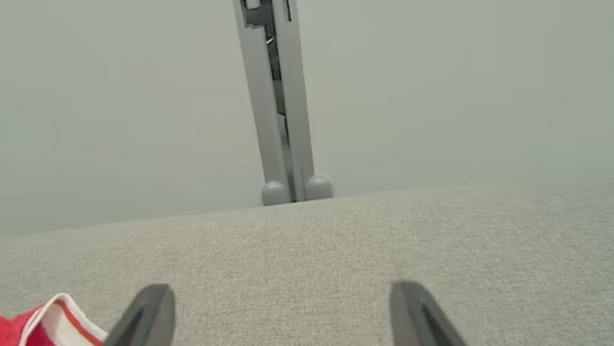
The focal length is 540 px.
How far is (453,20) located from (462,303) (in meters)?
0.54

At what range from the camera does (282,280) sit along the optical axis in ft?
1.15

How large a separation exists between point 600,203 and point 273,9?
501mm

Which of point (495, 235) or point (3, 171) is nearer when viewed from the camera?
point (495, 235)

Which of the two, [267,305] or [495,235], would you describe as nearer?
[267,305]

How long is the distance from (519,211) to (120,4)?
23.56 inches

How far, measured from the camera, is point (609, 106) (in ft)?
2.64

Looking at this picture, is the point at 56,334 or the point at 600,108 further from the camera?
the point at 600,108

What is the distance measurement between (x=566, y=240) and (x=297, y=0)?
0.51 metres

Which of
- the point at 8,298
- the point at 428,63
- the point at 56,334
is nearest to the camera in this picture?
the point at 56,334

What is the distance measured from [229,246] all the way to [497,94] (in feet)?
1.74

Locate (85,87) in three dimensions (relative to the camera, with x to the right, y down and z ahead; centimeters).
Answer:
(-32.4, -12.5, 80.5)

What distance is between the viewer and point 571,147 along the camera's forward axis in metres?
0.83

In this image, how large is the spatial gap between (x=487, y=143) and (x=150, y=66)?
497mm

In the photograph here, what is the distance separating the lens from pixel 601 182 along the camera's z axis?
1.503 ft

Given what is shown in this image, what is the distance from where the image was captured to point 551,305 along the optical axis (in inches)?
11.94

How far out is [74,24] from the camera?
2.539 feet

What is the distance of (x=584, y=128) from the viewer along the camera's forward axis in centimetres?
81.7

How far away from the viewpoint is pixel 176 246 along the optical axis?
41.9 cm

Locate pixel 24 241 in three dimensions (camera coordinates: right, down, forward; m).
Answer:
(-0.254, 0.061, 0.472)

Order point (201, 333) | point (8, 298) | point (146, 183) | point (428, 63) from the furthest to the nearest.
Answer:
point (146, 183), point (428, 63), point (8, 298), point (201, 333)

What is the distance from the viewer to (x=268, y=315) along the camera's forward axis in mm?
316

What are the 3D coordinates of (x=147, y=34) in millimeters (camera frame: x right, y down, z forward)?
(-222, -190, 780)
